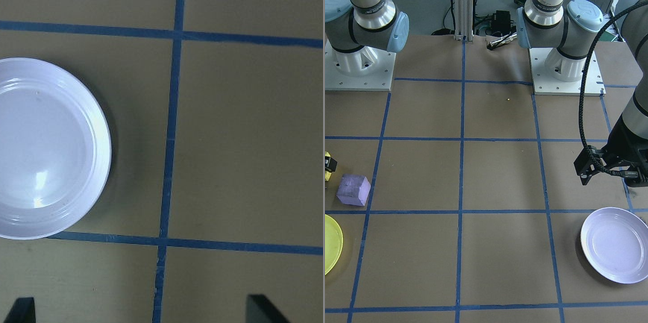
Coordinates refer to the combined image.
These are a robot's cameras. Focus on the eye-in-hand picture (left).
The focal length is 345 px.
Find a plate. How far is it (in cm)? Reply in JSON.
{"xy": [22, 148], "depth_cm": 40.6}
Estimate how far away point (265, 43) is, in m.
0.39
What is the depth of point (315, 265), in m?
0.41
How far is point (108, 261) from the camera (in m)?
0.42
